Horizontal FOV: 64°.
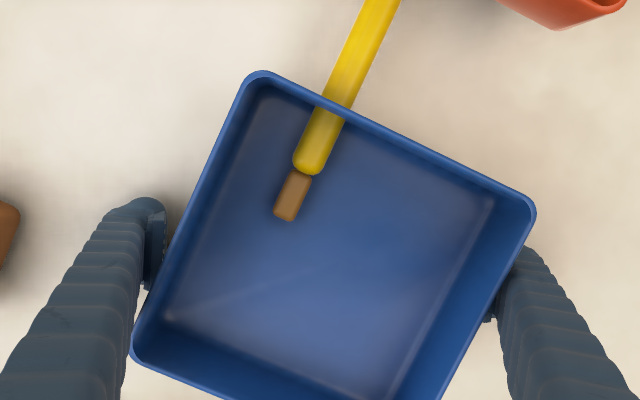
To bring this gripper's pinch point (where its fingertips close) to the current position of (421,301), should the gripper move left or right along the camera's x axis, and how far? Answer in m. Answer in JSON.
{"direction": "right", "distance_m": 0.053}

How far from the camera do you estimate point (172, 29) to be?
290 mm

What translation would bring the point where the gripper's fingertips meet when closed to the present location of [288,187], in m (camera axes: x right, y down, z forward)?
(-0.016, -0.038, -0.056)

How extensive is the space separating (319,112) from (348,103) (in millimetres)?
14

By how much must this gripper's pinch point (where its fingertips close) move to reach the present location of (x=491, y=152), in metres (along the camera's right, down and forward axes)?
(0.103, -0.061, 0.006)

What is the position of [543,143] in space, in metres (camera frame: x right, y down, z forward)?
(0.136, -0.034, 0.308)

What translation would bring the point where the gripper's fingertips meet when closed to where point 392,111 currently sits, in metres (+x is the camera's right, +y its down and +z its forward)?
(0.042, -0.084, 0.000)

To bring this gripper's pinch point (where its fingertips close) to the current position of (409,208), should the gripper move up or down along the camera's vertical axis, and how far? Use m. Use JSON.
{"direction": "up", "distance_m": 0.027}

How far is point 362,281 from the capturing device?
0.873 feet

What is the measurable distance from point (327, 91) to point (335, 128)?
18 mm

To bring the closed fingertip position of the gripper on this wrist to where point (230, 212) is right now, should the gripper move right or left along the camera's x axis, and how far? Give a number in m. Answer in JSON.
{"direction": "left", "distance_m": 0.046}

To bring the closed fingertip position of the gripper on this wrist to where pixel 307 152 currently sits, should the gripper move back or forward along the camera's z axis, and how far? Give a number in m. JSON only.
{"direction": "back", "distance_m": 0.061}

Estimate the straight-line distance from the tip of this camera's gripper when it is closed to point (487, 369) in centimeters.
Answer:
13.5

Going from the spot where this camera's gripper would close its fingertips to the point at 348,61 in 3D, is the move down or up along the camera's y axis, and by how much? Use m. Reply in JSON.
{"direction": "up", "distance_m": 0.097}

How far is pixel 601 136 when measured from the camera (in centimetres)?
30.9

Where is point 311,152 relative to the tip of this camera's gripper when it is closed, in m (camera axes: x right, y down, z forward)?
(-0.005, -0.054, -0.061)

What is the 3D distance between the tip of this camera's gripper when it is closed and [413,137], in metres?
0.089

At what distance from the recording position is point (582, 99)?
1.003 feet

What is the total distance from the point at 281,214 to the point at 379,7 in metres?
0.108

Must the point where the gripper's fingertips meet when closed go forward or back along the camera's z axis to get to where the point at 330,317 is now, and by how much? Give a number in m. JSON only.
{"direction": "back", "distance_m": 0.033}
